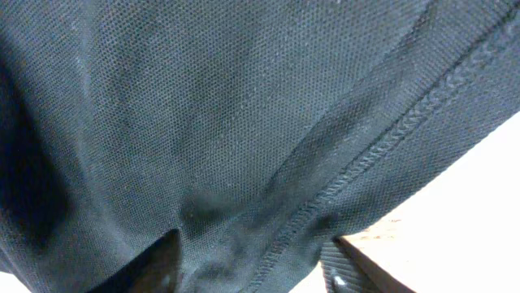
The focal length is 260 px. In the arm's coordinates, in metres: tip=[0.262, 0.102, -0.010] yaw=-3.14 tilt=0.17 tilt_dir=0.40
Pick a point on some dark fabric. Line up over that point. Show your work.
Dark fabric: pixel (242, 122)
Spot straight below the gripper: (259, 231)
Offset right in the image ~ -0.005 m
Offset up in the image ~ 0.046 m
Image right, in the arm's axes = (cos(yaw), sin(yaw)) = (cos(-3.14), sin(-3.14)) = (-1.000, -0.002)
Image up, in the arm's axes = (-sin(yaw), cos(yaw)) = (0.002, -1.000)
Move = offset right * image right + offset up * image up = -0.005 * (-1.000, -0.002) + 0.046 * (0.002, -1.000) = (0.005, -0.046) m
Target = tip + move = (0.262, 0.102) + (0.005, -0.046) = (0.267, 0.056) m
Length of the move = sqrt(0.005**2 + (-0.046)**2) = 0.046 m
Lined up before the move (within 0.02 m)? 0.046 >= 0.02, so no
